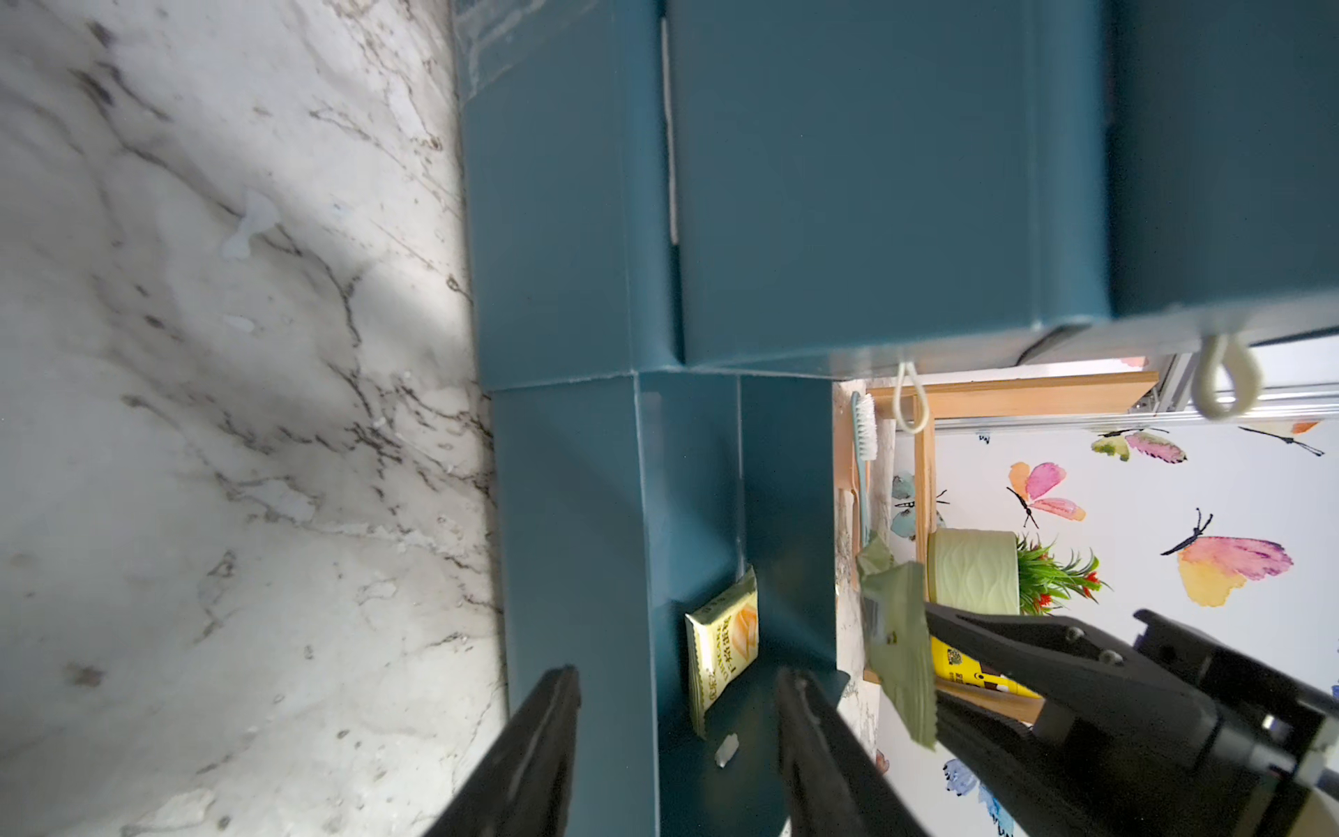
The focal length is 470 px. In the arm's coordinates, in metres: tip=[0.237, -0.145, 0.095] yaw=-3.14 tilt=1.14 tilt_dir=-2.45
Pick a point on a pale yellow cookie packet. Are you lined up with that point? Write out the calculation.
Pale yellow cookie packet: pixel (722, 623)
Where the gripper would land if it went straight down: (434, 635)
Error right in the picture ≈ 0.130 m
Error up in the picture ≈ -0.019 m, ignoring height (the point only appears above the landing spot because of the viewpoint)
Picture right, in the arm's axes = (cos(yaw), sin(yaw)) = (cos(-3.14), sin(-3.14)) = (-1.000, -0.002)
Picture up, in the arm's axes = (-sin(yaw), cos(yaw)) = (0.002, -1.000)
Move = error right · picture right + error up · picture up = 0.130 · (-1.000, -0.002) + (-0.019) · (0.002, -1.000) = (-0.130, 0.019) m
Goal = tip + move = (0.237, -0.145) + (-0.130, 0.019) = (0.107, -0.126) m
Length of the move = √((-0.130)² + 0.019²) = 0.131 m
Lined up (within 0.02 m)? 0.131 ≥ 0.02, so no
